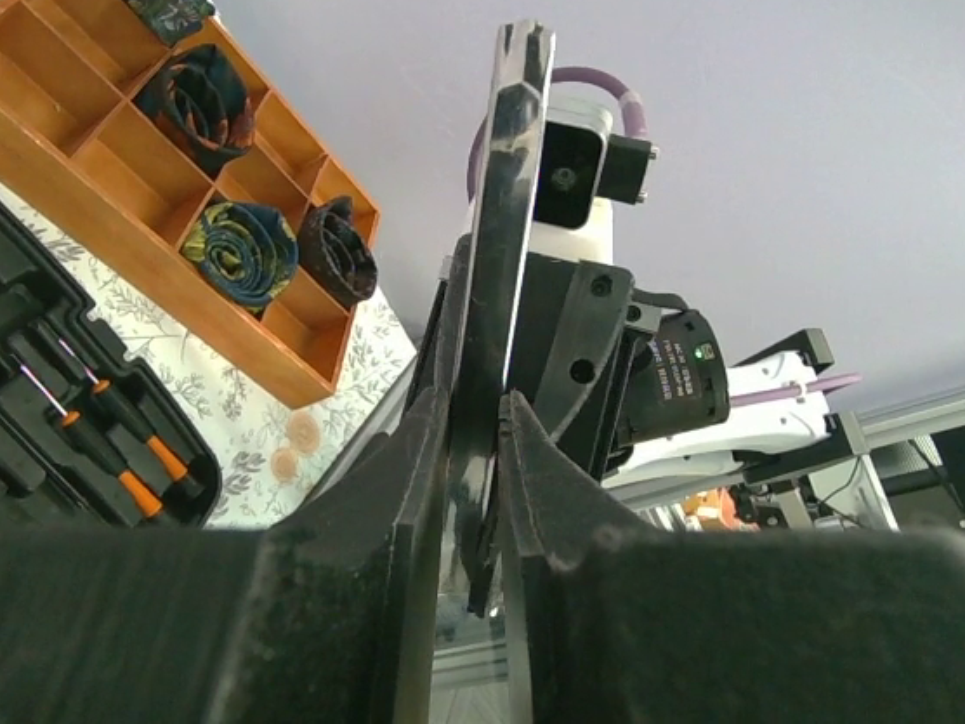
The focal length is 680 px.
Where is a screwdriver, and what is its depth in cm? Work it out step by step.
Pixel: (106, 394)
Opposite edges: (43, 327), (199, 492)
Size in pixels = √((199 − 43)² + (492 − 327)²) = 227 px
True size ≈ 13.8 cm
Depth = focal length × true size / size in pixels = 680 × 13.8 / 227 = 41.3 cm
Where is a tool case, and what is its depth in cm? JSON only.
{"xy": [2, 299], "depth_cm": 38.3}
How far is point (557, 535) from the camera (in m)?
0.072
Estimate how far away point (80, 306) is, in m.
0.409
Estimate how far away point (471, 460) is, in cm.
13.9
